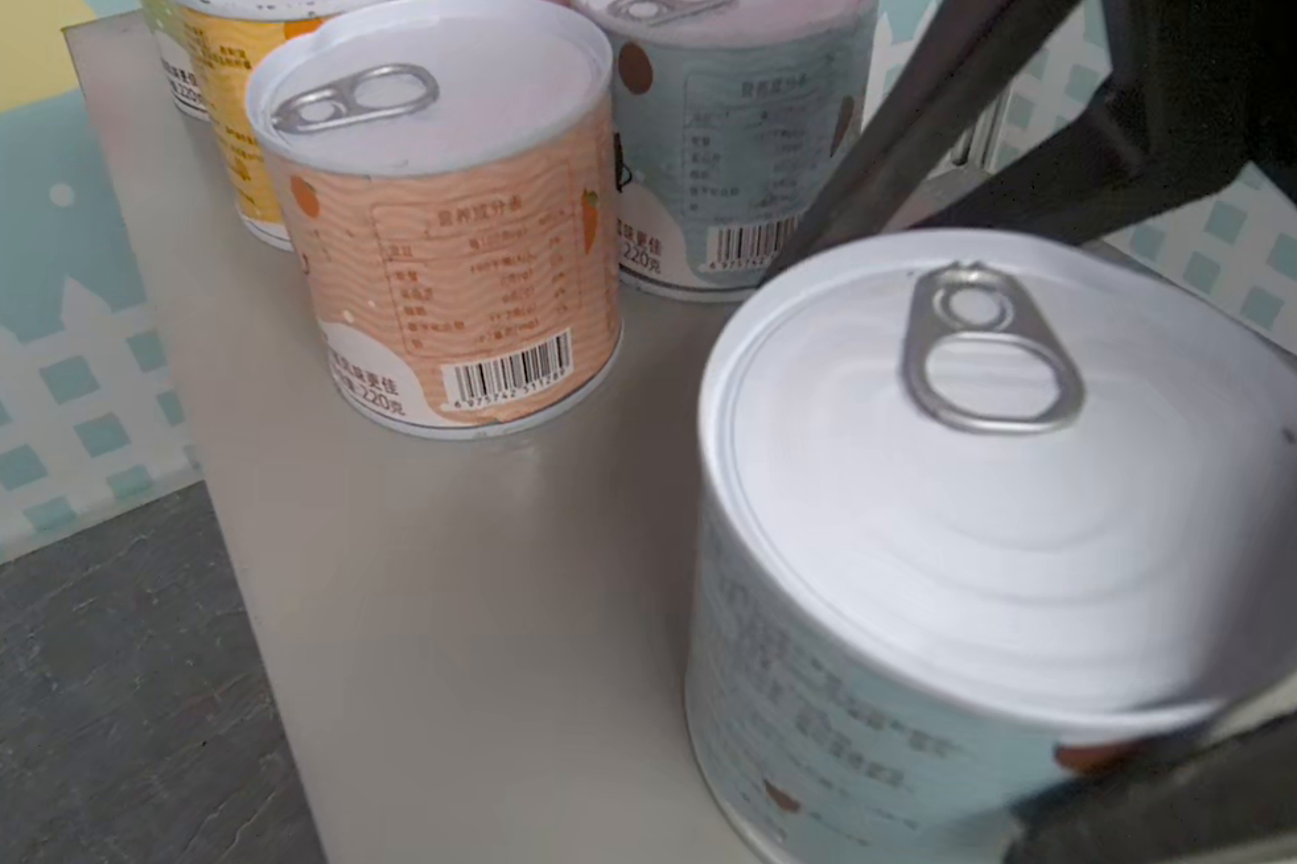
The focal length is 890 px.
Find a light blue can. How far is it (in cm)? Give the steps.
Pixel: (975, 570)
Endpoints: (739, 313), (1145, 738)
Size in the image = sqrt((1145 - 739)^2 + (738 - 313)^2) = 588 px
Physical size ≈ 6.8 cm
Depth = focal length * physical size / size in the image = 890 * 6.8 / 588 = 10.3 cm
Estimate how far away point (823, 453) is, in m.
0.109
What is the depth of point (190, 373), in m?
0.221
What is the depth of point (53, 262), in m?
0.589
